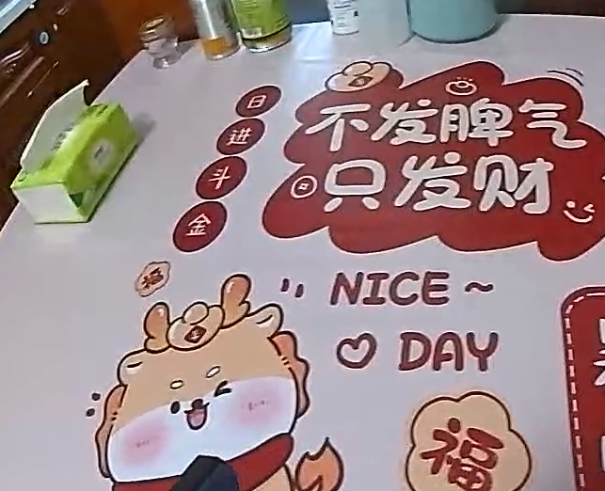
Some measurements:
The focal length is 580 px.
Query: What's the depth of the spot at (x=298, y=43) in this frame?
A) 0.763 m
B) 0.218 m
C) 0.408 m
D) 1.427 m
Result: A
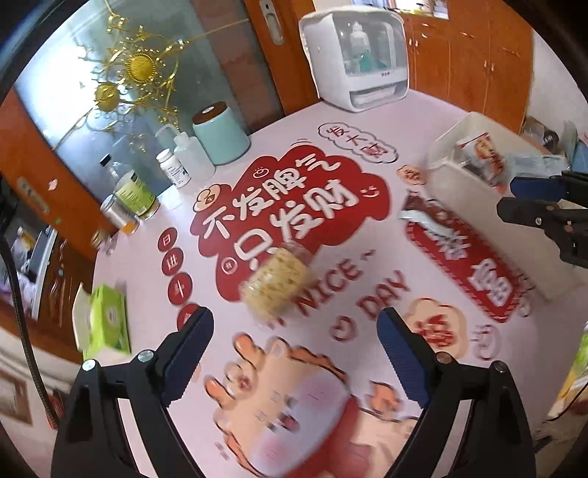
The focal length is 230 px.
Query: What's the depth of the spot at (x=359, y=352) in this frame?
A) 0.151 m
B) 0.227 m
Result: B
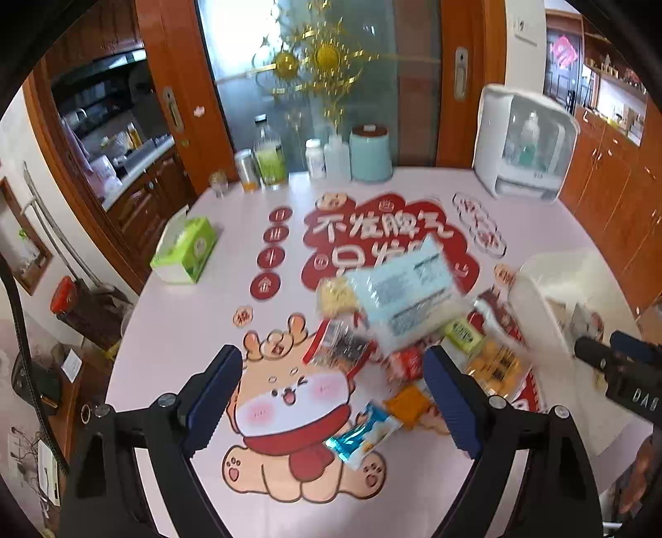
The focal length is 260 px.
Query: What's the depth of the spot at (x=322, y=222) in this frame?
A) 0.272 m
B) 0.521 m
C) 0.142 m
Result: B
